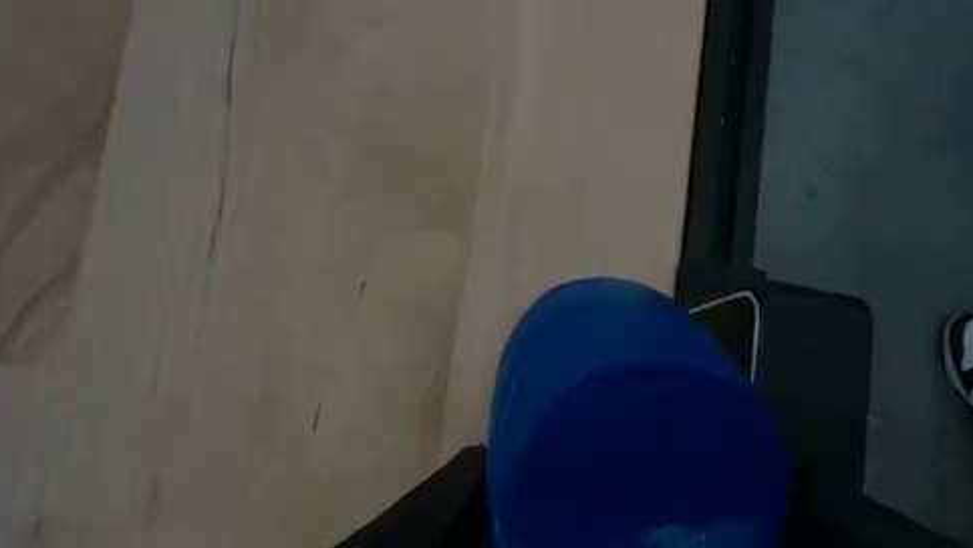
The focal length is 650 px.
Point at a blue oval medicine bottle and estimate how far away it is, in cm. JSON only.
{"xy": [633, 484], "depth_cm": 8.2}
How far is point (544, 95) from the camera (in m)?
0.180
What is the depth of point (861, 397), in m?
0.128
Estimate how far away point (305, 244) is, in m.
0.166
